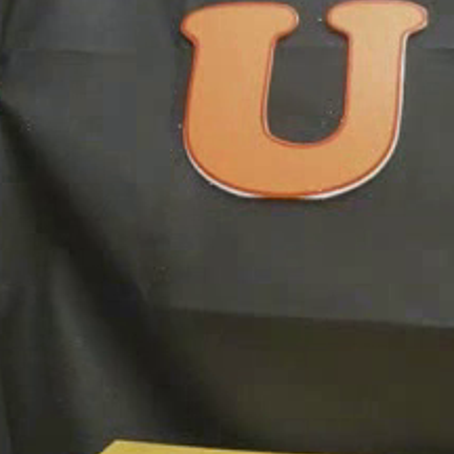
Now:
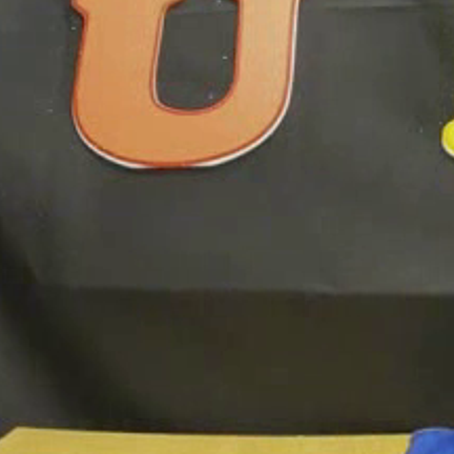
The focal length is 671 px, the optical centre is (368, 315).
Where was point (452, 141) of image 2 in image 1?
out of view
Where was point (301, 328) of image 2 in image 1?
[402, 358]
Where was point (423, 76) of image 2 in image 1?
out of view
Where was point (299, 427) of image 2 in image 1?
[393, 451]
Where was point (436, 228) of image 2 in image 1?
out of view
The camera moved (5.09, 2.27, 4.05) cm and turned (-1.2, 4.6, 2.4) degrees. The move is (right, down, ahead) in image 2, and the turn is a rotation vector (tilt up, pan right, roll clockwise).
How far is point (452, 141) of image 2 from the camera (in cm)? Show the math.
In image 1: out of view, so can't triangulate
Depth by eye ≈ 70.4 cm
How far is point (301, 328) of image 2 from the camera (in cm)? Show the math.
In image 1: (402, 358)
Lens distortion: too large to triangulate
Depth by eye ≈ 71.8 cm
